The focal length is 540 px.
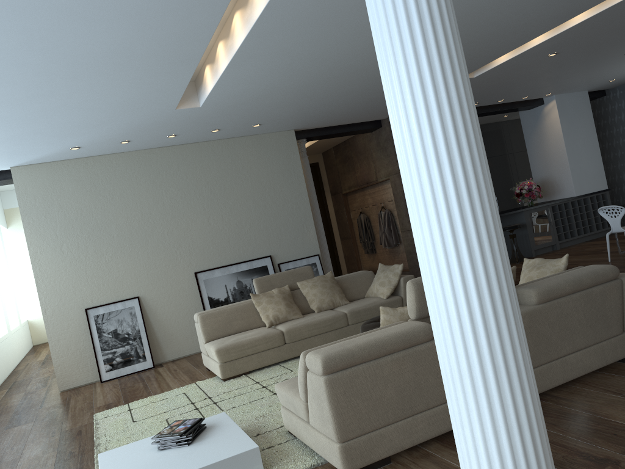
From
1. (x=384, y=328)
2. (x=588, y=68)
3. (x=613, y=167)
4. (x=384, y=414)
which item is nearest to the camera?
(x=384, y=414)

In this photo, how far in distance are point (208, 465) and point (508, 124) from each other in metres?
12.1

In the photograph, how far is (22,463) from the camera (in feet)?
14.6

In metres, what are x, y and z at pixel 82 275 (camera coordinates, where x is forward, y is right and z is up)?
(7.24, -3.08, -0.54)

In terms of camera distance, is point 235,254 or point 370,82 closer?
point 370,82

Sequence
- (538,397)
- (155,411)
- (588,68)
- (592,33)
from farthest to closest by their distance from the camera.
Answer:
1. (588,68)
2. (592,33)
3. (155,411)
4. (538,397)

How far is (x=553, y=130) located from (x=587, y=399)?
8.80m

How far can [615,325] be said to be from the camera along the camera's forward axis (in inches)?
148

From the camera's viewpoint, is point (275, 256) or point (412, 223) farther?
point (275, 256)

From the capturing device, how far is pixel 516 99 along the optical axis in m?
10.3

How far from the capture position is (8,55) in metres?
3.74

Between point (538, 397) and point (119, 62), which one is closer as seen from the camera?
point (538, 397)

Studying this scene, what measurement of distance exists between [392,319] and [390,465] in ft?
2.96

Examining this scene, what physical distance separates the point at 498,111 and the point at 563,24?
4.56 meters

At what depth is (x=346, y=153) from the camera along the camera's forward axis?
1092cm

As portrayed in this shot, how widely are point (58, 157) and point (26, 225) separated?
0.98 metres

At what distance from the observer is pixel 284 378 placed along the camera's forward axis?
208 inches

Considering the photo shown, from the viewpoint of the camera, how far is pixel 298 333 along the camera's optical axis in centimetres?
600

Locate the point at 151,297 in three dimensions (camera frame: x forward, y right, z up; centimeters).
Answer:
(756, -225, -87)

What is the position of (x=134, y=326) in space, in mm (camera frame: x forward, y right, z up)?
(7371, -2423, -1251)

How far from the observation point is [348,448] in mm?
2941

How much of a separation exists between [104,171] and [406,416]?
584 cm

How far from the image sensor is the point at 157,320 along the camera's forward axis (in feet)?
24.8
